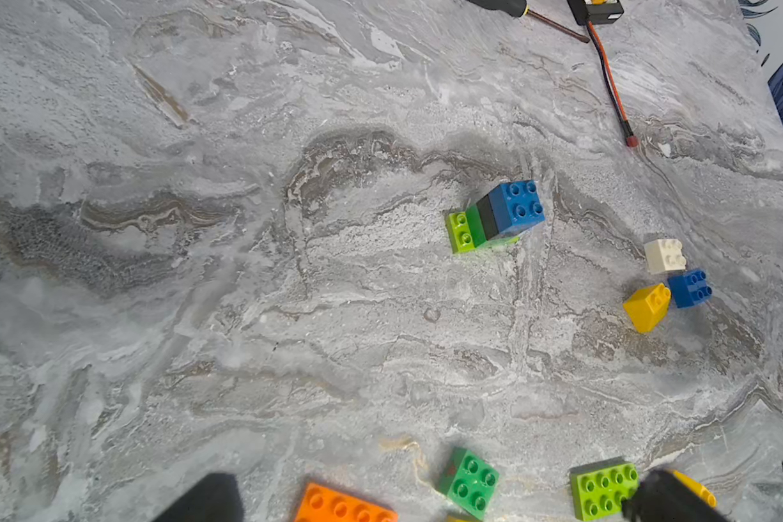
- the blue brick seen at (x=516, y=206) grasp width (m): 0.037
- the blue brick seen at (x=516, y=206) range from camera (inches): 12.5
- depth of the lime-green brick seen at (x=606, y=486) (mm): 352
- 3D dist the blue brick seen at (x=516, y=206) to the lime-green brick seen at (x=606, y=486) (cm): 22.9
